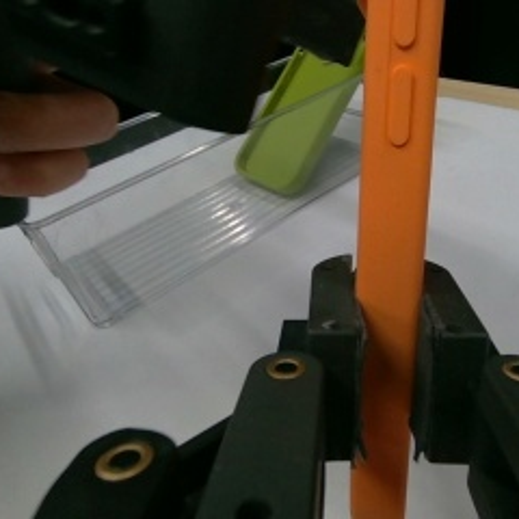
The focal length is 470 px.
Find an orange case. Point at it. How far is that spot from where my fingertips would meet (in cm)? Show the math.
Where the fingertips would meet: at (367, 286), depth ≈ 11.2 cm
Orange case: at (418, 27), depth ≈ 7.3 cm
Forward = object depth − fingertip depth = 7.3 − 11.2 = -3.9 cm
Right of the fingertips ≈ 0.5 cm
Down from the fingertips ≈ -4.3 cm
Straight-line distance = √(forward² + right² + down²) = √((-3.9)² + 0.5² + (-4.3)²) = 5.8 cm
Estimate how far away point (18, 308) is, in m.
0.299
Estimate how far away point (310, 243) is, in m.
0.303
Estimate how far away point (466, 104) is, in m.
0.436
